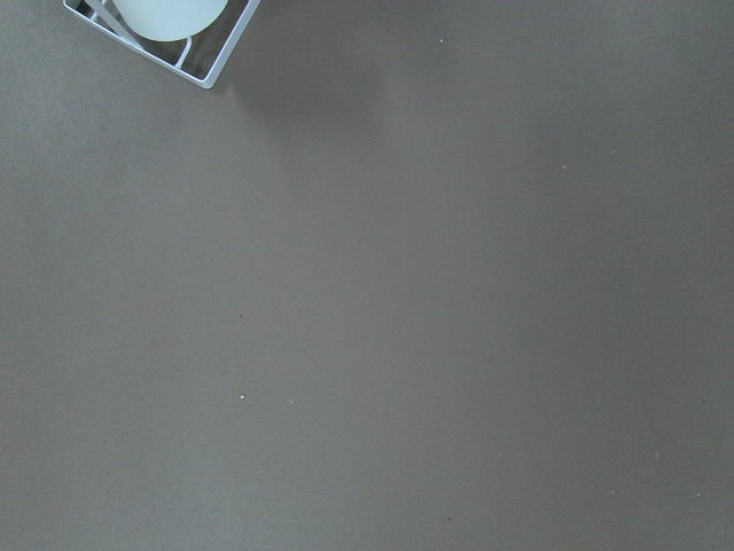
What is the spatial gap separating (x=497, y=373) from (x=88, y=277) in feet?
1.070

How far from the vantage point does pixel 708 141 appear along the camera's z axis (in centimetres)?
41.0

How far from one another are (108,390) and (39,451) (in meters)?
0.072

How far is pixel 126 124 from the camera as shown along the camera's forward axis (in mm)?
420

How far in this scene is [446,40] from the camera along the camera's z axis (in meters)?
0.417

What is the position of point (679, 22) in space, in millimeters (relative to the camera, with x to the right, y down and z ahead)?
(243, -200, 413)

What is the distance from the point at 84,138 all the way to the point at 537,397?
407mm

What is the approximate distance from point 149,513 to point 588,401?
1.144ft

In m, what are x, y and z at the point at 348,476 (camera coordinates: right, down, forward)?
(-0.015, 0.152, 0.409)

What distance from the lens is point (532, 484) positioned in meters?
0.407

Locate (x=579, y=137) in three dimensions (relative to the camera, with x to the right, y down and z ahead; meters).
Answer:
(0.164, -0.109, 0.413)

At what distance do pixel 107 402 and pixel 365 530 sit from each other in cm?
22.3

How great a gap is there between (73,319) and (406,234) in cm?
26.8

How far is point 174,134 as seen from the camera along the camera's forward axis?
0.419m

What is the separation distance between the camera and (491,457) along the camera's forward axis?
408mm

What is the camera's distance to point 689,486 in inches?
15.92

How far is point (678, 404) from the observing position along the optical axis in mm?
406

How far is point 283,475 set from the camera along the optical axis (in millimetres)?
410
